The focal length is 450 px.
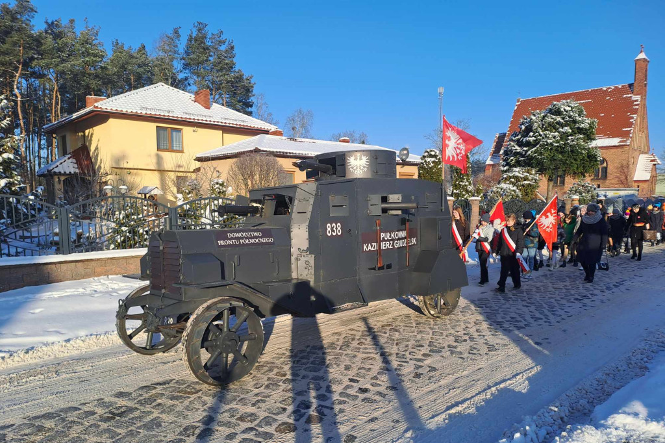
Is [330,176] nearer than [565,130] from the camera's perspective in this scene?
Yes

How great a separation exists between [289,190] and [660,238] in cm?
1994

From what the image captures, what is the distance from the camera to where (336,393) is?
4676 millimetres

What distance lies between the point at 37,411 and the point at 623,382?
604cm

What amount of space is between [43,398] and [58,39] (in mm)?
39838

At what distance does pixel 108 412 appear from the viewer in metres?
4.31

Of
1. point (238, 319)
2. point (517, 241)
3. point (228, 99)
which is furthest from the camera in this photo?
point (228, 99)

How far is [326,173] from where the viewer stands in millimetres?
7270

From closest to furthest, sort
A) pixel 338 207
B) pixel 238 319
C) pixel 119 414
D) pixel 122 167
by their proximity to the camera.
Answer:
pixel 119 414
pixel 238 319
pixel 338 207
pixel 122 167

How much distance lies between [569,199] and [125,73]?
36.3 metres

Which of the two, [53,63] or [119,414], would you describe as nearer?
[119,414]

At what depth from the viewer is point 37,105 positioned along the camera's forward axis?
36719 millimetres

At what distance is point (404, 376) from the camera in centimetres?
512

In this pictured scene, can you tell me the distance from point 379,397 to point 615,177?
42.2 metres

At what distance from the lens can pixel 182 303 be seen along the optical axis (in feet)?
16.0

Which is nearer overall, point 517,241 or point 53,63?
point 517,241

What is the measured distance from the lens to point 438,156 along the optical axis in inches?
942

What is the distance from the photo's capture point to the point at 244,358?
505 cm

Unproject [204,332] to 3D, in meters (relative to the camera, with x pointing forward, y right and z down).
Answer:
(4.77, -1.36, 1.17)

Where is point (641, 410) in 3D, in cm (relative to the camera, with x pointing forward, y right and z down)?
(371, 255, 156)

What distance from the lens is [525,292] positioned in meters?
9.77

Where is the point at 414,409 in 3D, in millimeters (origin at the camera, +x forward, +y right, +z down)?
(4312, 783, 1805)

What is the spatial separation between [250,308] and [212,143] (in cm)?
2374
